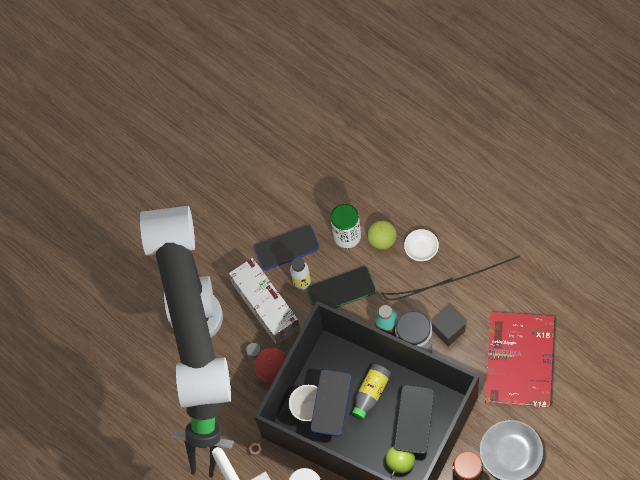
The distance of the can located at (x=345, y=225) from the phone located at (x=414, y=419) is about 1.6 ft.
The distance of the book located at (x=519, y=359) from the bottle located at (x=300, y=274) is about 1.8 ft.
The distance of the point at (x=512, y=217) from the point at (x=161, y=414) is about 3.1 ft.
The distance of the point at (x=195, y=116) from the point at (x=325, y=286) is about 1.8 ft.
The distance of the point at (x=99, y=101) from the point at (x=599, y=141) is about 4.0 ft.
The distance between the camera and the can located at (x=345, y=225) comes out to 12.8 ft.
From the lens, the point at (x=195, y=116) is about 13.7 ft away.
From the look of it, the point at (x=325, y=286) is 13.1 ft from the camera.
